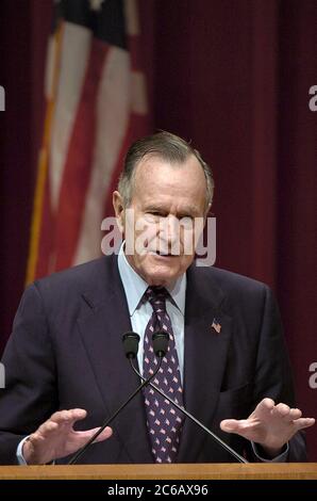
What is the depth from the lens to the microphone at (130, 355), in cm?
781.9
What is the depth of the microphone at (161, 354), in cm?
777.5
